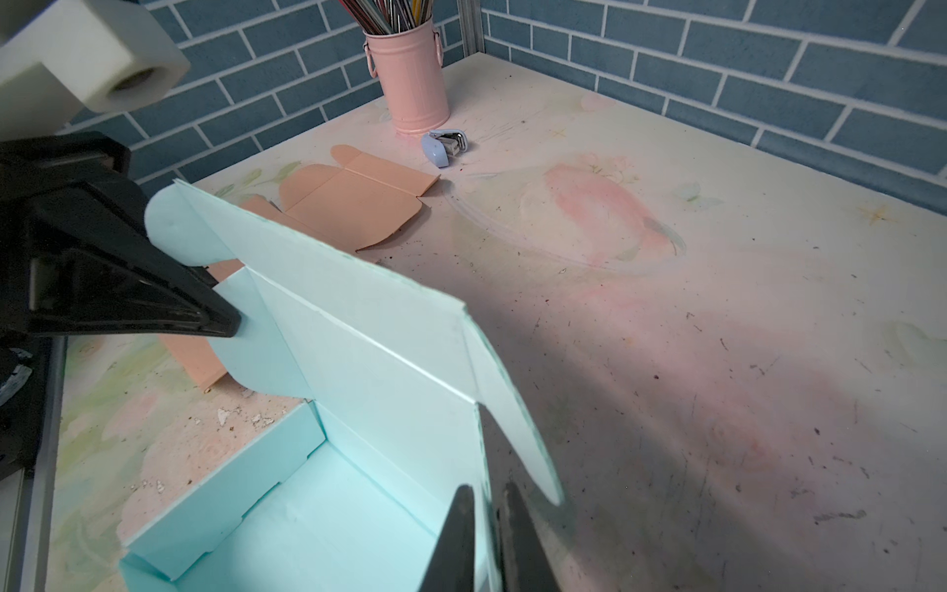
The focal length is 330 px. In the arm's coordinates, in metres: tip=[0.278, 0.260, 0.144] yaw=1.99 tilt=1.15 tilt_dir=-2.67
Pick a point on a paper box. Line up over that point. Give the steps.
Paper box: at (320, 510)
Spot straight below the gripper: (478, 501)
Error right in the image ~ -0.118 m
Error up in the image ~ 0.022 m (measured in the arm's xy plane; from this camera angle, the point appears below the landing spot)
Image right, in the arm's axes = (cos(yaw), sin(yaw)) = (cos(1.99), sin(1.99)) = (-0.407, 0.913)
Image up, in the arm's axes = (-sin(yaw), cos(yaw)) = (-0.913, -0.407)
Move = error right * image right + error up * image up = -0.118 * (-0.407, 0.913) + 0.022 * (-0.913, -0.407) = (0.028, -0.117) m
New position = tip + move = (0.278, 0.260) + (0.028, -0.117) = (0.306, 0.143) m
Length of the move = sqrt(0.028**2 + (-0.117)**2) = 0.120 m
Lined up before the move (within 0.02 m)? 0.120 >= 0.02, so no
